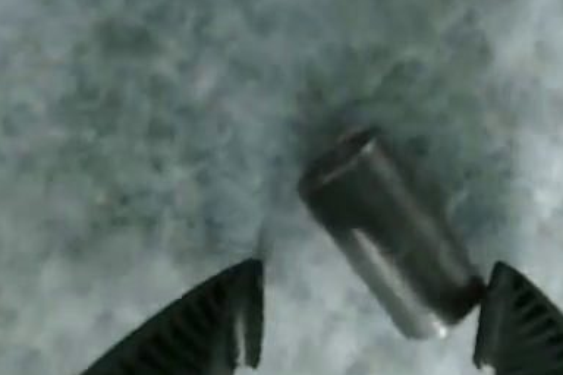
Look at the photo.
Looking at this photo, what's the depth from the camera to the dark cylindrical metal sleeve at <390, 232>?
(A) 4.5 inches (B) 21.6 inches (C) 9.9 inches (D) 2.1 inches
(A) 4.5 inches

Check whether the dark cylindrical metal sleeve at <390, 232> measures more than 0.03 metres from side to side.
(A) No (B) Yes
(A) No

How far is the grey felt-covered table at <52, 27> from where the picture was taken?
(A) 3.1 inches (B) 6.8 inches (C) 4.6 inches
(C) 4.6 inches

